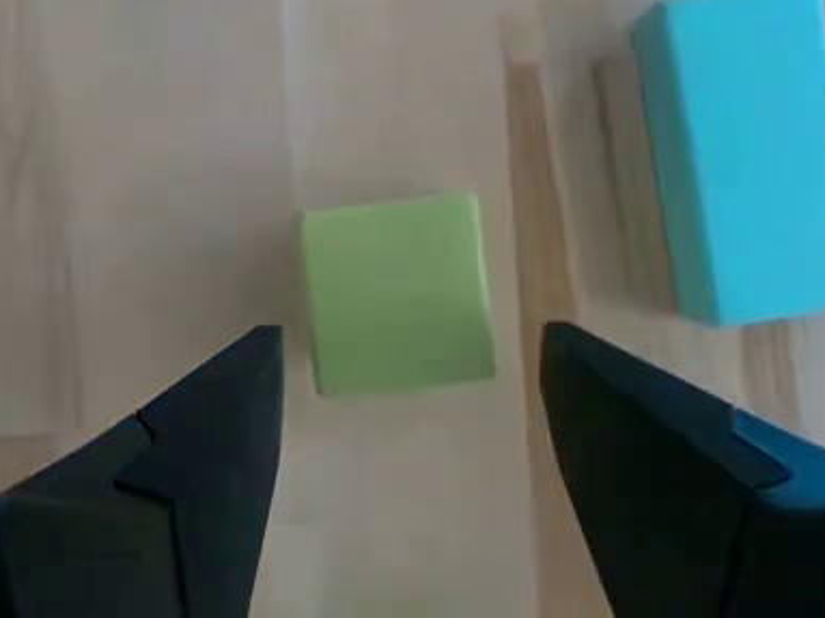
(1) In a vertically flipped version of this photo, is the teal bar on the right or left?
A) right
B) left
Solution: A) right
(2) Suppose the green cube seen at (399, 293) is rotated so it points at the teal bar. Does it then point left or right in the camera's view?
A) left
B) right
Solution: B) right
